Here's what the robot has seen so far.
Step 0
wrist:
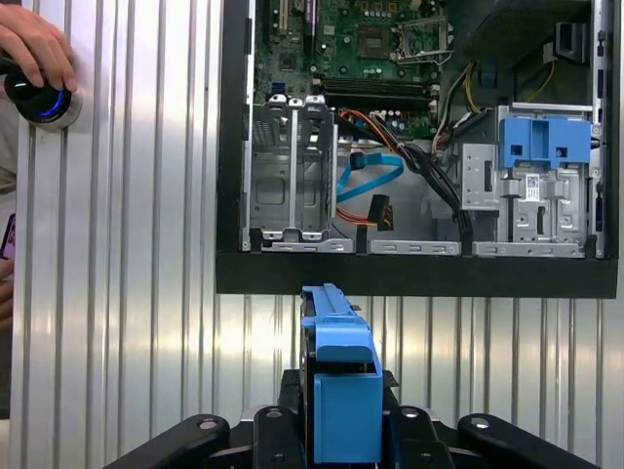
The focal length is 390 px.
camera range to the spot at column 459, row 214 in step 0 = 37.7 cm
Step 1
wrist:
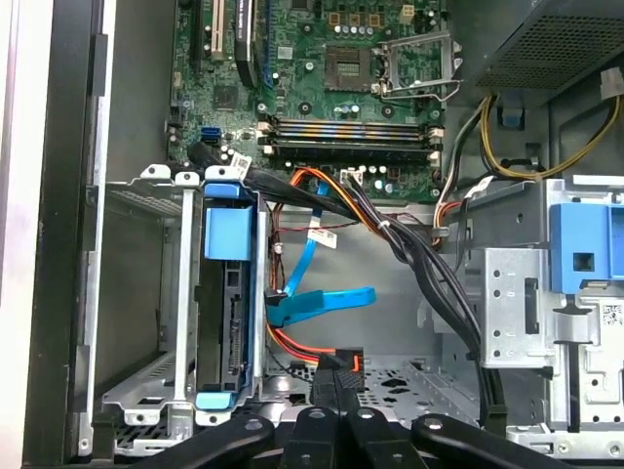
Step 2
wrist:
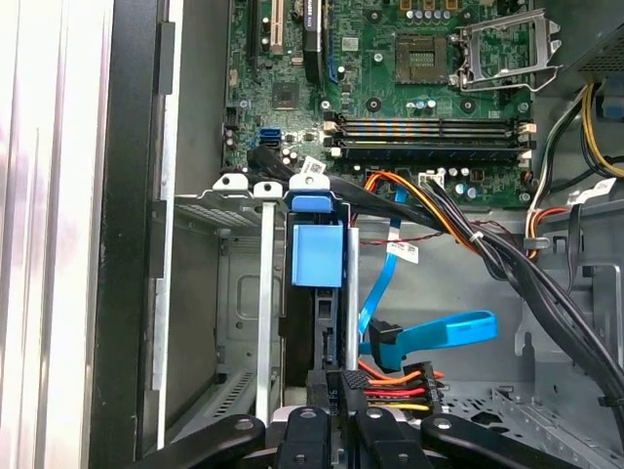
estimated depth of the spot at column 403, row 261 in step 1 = 29.2 cm
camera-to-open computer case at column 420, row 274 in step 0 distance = 33.8 cm
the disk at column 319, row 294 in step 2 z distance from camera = 16.7 cm
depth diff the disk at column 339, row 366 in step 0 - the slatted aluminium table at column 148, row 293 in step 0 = -37.3 cm
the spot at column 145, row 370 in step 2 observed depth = 15.2 cm
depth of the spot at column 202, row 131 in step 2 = 25.1 cm
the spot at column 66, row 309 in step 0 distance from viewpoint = 48.6 cm
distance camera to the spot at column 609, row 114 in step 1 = 28.4 cm
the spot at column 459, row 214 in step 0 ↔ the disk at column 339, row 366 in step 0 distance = 29.7 cm
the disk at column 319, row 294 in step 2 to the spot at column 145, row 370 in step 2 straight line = 7.6 cm
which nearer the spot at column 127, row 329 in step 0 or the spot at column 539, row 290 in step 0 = the spot at column 539, row 290 in step 0
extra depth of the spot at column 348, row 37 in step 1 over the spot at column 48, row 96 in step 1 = 17.0 cm
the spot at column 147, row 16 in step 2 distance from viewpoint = 15.7 cm
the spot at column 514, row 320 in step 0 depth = 51.4 cm
